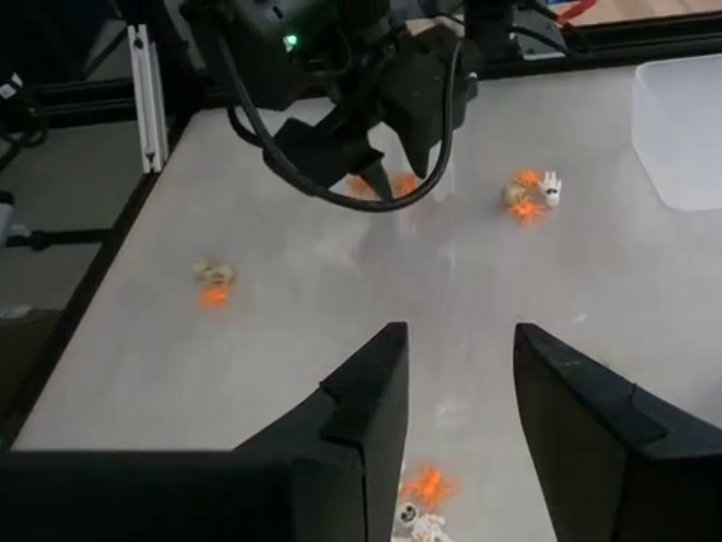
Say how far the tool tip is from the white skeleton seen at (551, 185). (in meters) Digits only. 0.330
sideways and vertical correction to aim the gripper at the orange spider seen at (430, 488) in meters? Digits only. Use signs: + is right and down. (-0.009, 0.157)
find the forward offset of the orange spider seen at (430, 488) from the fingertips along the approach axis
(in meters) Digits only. 0.118
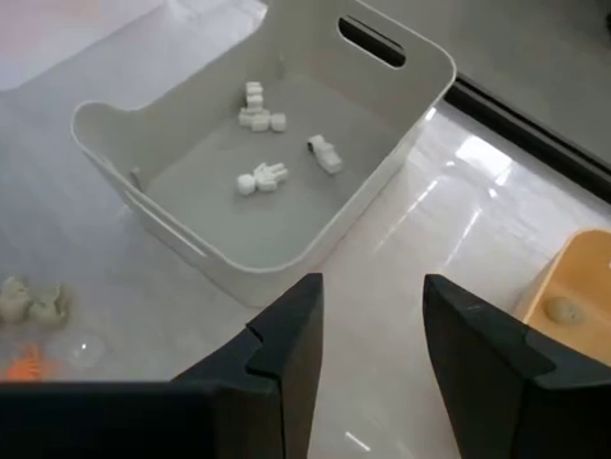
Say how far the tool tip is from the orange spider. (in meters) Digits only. 0.212
